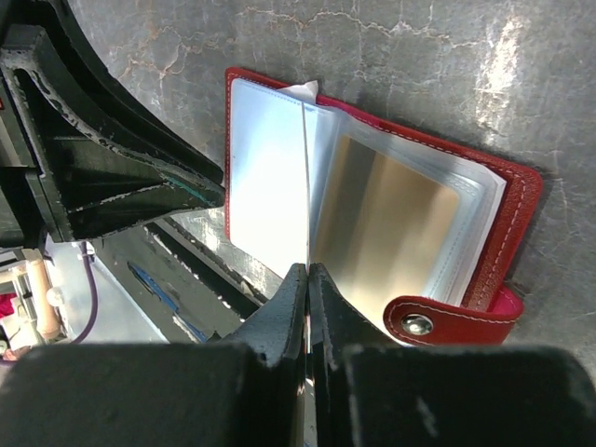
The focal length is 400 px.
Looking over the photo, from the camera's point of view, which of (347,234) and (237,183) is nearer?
(347,234)

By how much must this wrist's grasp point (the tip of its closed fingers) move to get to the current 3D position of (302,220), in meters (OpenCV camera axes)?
(-0.002, -0.019, 0.040)

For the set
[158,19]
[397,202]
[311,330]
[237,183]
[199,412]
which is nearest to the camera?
[199,412]

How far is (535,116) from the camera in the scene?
0.375 feet

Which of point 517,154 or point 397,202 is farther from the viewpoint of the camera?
point 397,202

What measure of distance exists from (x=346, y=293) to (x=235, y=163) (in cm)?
9.0

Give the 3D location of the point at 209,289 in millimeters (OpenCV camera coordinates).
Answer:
(-67, 50, 309)

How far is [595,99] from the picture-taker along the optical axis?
102 millimetres

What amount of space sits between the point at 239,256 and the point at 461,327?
6.61 inches

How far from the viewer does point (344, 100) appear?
0.539ft

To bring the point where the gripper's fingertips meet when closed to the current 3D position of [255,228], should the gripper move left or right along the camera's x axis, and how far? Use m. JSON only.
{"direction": "left", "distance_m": 0.027}

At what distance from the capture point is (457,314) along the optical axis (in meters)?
0.12

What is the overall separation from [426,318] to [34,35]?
16.0cm

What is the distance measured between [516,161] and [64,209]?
18.8 cm

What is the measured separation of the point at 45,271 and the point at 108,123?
0.90 metres

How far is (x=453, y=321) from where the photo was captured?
121 millimetres

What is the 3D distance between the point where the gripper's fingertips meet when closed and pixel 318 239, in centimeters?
4.3

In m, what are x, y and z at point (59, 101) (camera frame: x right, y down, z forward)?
(-0.087, -0.044, 0.149)

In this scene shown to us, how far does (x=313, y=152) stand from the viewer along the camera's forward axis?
17.1 cm

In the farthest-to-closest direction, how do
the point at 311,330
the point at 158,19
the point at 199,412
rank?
the point at 158,19 → the point at 311,330 → the point at 199,412

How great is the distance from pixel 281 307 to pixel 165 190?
140mm

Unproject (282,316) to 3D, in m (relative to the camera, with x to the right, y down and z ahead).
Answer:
(-0.003, 0.021, 0.093)

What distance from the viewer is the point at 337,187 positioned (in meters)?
0.17

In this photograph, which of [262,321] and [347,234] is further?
[347,234]

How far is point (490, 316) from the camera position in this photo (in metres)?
0.12

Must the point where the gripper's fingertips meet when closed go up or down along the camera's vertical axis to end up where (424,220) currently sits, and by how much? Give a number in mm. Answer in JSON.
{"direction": "up", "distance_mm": 19}

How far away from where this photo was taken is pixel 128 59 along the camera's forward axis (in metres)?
0.30
